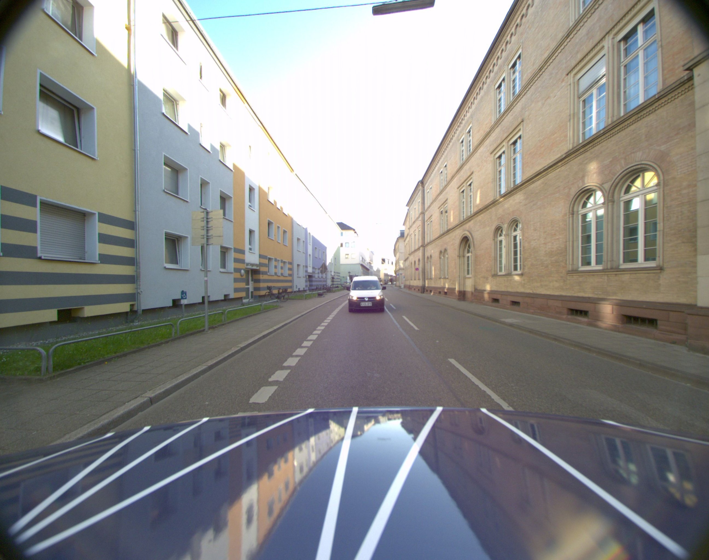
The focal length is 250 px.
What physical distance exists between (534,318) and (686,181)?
233 inches

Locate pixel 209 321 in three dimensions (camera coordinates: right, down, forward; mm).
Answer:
(-5401, 1442, 9184)

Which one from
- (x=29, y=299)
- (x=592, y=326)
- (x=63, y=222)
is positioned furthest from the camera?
(x=592, y=326)

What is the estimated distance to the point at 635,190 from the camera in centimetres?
681

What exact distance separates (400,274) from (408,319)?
182 ft

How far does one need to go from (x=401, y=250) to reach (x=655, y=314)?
59.9 metres

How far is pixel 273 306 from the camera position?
1545 centimetres

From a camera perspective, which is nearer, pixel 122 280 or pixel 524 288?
pixel 122 280

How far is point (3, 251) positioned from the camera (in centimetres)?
491

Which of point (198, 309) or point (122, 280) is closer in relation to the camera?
point (122, 280)

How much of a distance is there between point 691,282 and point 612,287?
1.77 metres

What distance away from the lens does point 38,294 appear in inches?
215

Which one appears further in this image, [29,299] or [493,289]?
[493,289]

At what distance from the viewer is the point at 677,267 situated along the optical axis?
223 inches

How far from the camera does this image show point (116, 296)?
23.8 ft

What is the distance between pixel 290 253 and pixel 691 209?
22.4 metres

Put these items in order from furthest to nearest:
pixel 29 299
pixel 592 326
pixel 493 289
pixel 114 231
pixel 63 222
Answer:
pixel 493 289 > pixel 592 326 > pixel 114 231 > pixel 63 222 > pixel 29 299

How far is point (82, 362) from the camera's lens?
4500 mm

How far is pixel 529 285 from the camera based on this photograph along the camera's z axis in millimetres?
10894

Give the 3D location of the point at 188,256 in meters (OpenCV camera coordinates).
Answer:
(-6.85, -1.06, 10.17)

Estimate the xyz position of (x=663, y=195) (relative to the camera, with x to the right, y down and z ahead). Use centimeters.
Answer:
(732, -207, 593)

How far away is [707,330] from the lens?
4.83m

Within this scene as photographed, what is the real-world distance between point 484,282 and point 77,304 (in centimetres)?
1733
